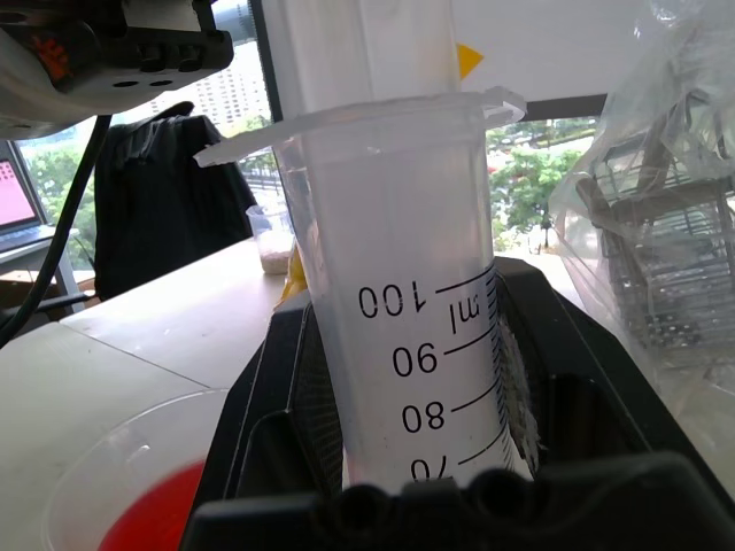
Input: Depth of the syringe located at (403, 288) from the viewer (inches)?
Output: 2.8 inches
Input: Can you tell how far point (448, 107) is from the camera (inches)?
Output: 2.7 inches
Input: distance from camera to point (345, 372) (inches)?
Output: 3.1 inches
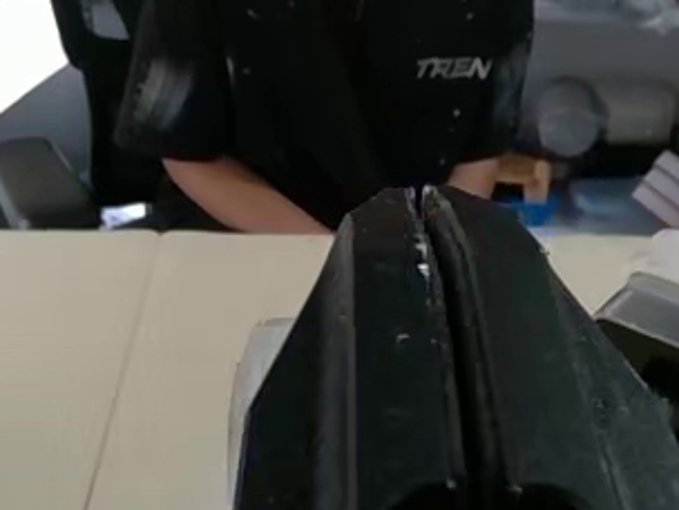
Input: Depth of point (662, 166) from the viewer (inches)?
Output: 61.6 inches
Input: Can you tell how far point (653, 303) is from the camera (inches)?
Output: 6.6 inches
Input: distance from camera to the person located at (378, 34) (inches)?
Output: 33.7 inches
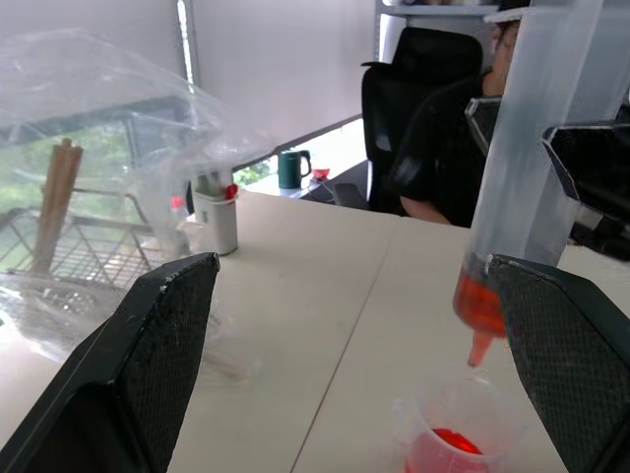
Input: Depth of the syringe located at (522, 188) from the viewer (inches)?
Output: 5.7 inches
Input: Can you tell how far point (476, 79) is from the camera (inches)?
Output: 35.0 inches
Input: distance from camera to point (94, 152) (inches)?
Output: 13.0 inches
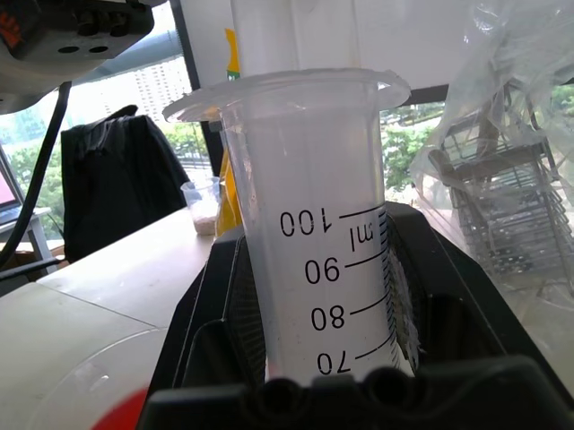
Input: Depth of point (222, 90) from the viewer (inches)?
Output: 2.8 inches
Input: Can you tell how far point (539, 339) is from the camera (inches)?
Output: 11.0 inches
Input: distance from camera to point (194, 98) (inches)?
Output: 2.9 inches
